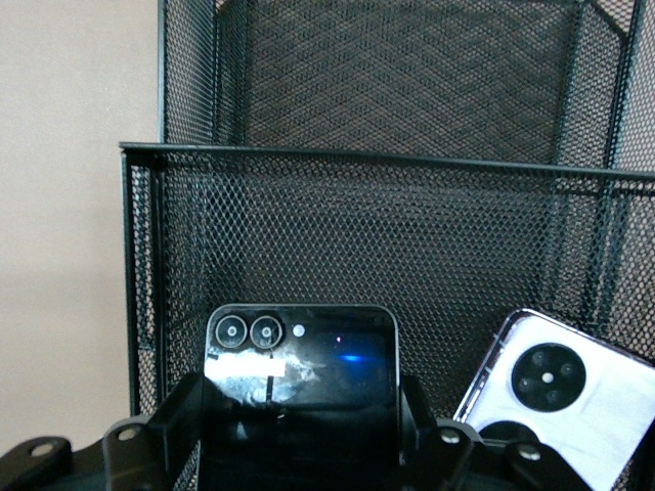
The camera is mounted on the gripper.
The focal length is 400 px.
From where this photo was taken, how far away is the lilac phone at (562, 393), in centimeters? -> Around 18.0 cm.
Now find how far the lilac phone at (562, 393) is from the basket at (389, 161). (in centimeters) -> Around 13.3 cm.
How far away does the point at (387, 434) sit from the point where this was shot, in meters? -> Around 0.142 m.
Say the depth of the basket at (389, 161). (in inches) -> Around 6.2 in.
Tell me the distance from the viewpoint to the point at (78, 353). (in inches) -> Around 12.9 in.
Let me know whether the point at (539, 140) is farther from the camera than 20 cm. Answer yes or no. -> Yes.
